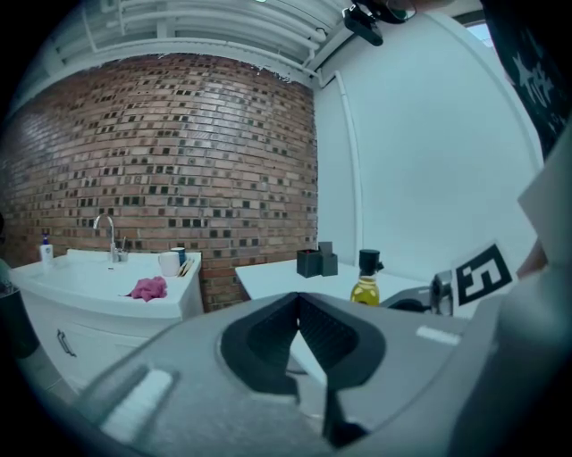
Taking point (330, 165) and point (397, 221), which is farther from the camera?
point (330, 165)

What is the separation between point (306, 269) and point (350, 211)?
18.72 inches

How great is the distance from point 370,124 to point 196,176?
107.2 cm

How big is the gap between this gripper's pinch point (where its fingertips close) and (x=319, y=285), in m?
0.45

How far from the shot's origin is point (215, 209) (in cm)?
70.9

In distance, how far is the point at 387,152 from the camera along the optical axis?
577 mm

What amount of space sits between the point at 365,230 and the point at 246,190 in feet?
2.45

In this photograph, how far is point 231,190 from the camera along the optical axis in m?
0.75

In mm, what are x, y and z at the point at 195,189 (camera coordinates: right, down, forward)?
(-540, -207, 645)

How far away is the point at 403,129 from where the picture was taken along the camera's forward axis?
1.574ft

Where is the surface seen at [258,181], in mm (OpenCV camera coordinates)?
(-214, -291, 831)

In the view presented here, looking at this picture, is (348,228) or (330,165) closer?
(348,228)

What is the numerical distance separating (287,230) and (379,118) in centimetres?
93.5

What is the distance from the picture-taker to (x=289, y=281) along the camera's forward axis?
549 millimetres

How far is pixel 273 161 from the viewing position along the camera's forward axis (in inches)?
34.51

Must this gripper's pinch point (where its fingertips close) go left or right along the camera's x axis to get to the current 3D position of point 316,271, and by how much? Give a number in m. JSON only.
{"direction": "right", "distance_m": 0.108}

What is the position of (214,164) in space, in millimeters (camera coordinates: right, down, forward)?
(-458, -365, 688)

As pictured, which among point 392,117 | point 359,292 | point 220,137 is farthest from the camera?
point 220,137

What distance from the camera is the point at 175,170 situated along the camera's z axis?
0.58 metres

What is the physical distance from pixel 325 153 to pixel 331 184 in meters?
0.27

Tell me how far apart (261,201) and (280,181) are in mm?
198

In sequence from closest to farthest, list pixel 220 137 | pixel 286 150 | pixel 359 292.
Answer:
pixel 359 292 → pixel 220 137 → pixel 286 150

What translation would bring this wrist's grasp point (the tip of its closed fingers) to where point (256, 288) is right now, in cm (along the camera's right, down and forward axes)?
(-14.3, 18.1, 36.1)

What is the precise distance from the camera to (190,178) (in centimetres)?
62.8

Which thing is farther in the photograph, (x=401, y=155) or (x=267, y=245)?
(x=267, y=245)

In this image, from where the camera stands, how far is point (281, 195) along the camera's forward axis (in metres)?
0.91

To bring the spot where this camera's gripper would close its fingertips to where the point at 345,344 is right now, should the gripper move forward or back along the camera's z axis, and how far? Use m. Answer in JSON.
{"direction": "back", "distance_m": 0.060}
